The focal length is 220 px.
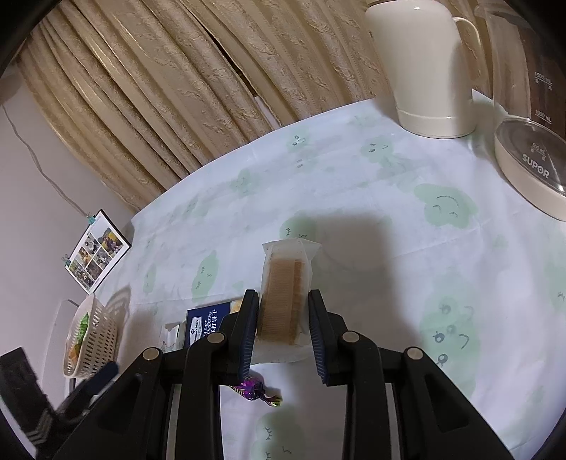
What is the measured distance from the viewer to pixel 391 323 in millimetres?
124

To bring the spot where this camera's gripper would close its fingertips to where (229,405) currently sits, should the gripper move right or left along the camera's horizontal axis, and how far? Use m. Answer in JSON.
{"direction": "left", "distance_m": 0.043}

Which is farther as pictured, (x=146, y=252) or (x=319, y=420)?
(x=146, y=252)

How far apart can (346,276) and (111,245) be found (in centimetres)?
62.0

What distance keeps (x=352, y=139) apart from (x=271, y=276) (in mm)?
251

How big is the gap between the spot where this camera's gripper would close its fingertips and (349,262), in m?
0.070

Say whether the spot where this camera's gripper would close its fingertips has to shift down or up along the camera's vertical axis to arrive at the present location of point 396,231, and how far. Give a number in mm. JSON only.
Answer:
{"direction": "up", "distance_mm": 44}

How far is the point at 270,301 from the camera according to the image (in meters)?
0.112

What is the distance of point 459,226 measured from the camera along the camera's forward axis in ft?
0.432

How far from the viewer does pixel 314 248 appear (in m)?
0.150

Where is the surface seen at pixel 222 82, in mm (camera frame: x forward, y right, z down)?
(595, -208, -552)

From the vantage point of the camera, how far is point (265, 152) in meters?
0.370

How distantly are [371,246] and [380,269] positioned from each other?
23 millimetres

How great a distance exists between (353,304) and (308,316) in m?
0.055

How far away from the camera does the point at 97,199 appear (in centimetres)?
94.0

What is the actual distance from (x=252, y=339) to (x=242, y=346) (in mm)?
19

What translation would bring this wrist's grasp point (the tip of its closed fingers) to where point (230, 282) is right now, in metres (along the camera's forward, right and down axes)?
(0.094, -0.056, 0.009)

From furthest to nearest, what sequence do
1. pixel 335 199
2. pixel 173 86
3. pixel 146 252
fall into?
pixel 173 86
pixel 146 252
pixel 335 199

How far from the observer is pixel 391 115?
0.892ft

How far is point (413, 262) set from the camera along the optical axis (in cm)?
14.0

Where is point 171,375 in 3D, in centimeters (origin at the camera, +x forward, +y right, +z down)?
(6.0, -4.0, 5.0)

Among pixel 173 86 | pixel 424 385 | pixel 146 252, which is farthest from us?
pixel 173 86

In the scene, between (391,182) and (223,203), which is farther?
(223,203)

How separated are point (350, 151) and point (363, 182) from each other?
0.073 m

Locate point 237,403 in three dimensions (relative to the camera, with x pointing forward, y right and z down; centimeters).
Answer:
(13.3, -3.5, 12.9)

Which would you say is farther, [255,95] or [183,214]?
[255,95]

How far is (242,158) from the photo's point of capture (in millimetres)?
387
